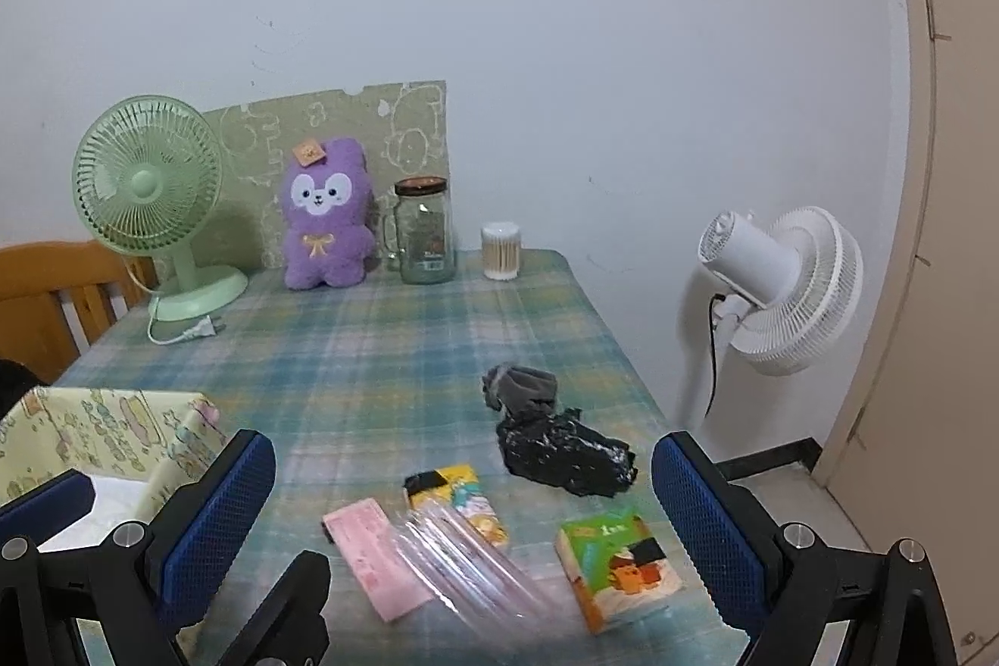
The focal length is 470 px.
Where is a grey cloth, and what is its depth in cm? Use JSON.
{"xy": [518, 392], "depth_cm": 36.9}
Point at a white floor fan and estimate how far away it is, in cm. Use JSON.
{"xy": [791, 276], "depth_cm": 58.3}
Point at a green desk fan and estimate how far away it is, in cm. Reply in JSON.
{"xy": [148, 163], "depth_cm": 46.7}
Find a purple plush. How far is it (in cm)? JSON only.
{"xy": [324, 200], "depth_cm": 62.8}
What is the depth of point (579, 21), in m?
0.61
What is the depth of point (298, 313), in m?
0.59
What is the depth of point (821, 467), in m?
1.01
